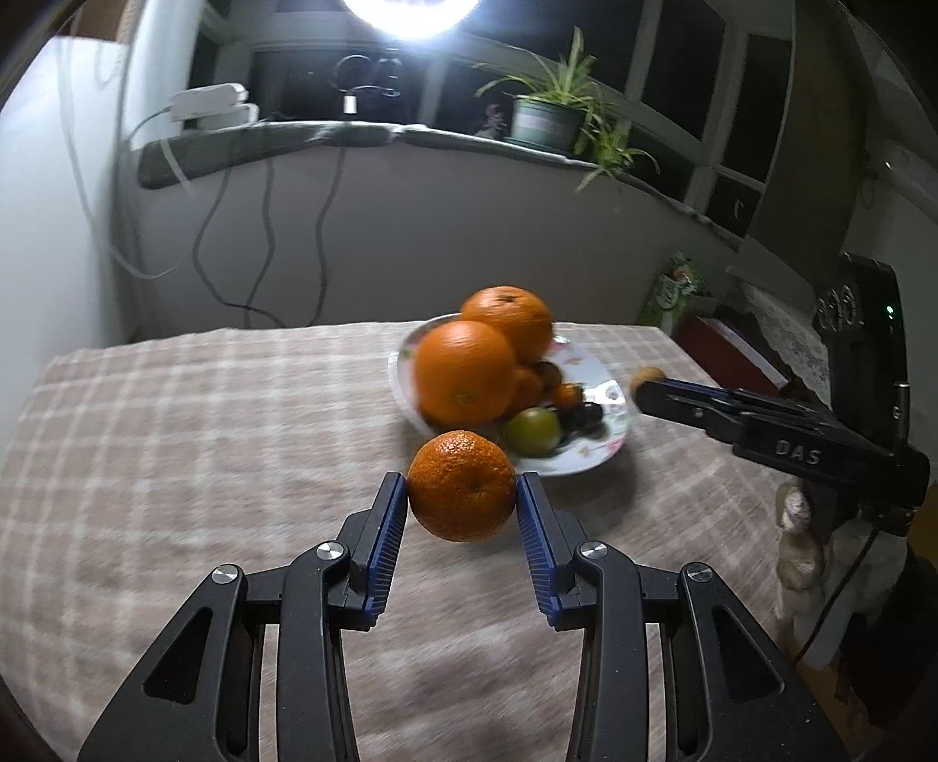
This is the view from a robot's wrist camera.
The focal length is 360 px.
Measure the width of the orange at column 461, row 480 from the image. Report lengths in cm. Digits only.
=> 3.6
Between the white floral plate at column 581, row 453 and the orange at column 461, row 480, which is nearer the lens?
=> orange
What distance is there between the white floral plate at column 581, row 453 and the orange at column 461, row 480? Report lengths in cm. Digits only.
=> 13.1
